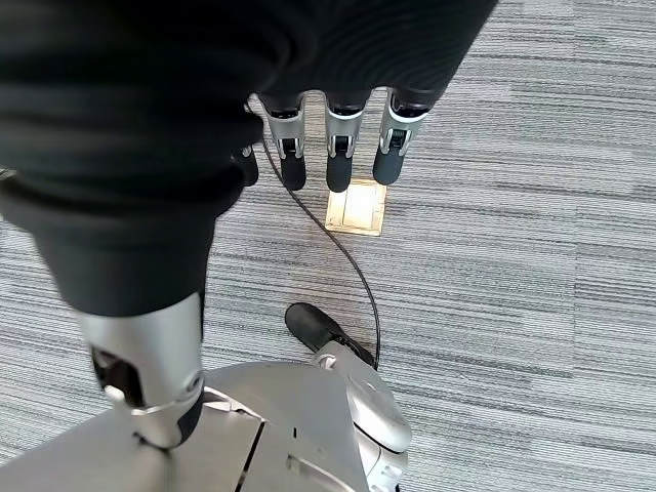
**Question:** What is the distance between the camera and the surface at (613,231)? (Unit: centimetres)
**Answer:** Around 53.5 cm.

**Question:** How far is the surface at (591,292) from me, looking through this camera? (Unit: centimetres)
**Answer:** Around 53.5 cm.

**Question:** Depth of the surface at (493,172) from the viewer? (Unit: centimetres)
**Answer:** Around 55.9 cm.

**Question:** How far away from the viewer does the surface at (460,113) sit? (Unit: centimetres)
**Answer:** Around 56.6 cm.

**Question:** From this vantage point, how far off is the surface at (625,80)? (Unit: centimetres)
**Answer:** Around 54.8 cm.

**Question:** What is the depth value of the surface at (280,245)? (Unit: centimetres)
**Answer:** Around 58.2 cm.

